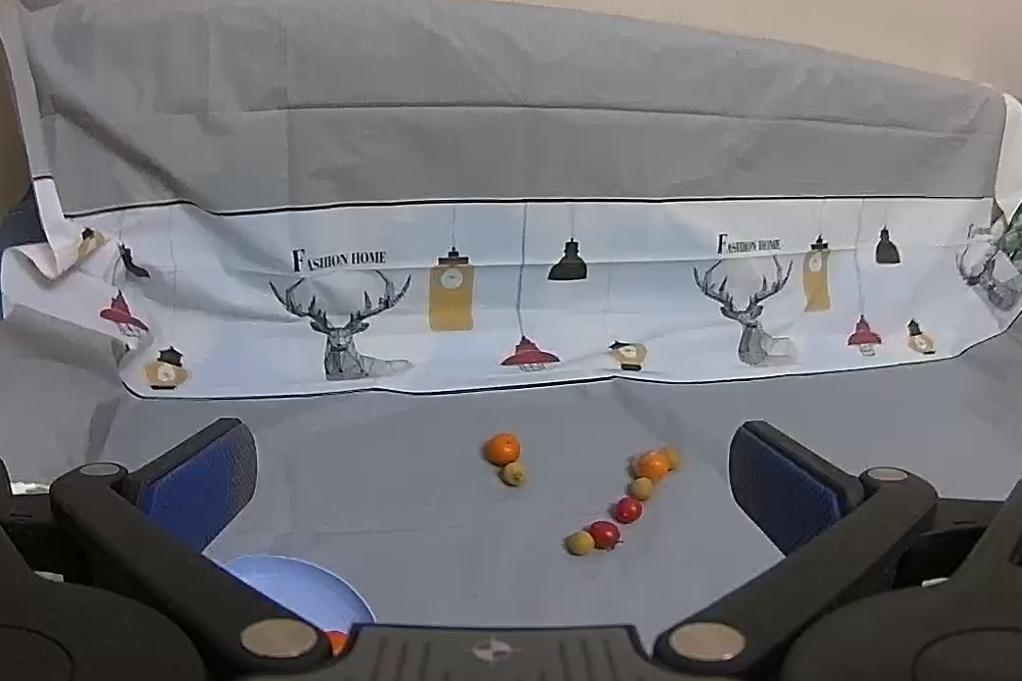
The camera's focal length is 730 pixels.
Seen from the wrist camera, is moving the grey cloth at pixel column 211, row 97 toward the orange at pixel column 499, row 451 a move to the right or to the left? right
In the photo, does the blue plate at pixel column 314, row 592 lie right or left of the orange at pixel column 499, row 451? left
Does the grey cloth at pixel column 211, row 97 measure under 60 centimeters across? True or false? true
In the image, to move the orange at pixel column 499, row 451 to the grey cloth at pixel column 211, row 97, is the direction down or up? up
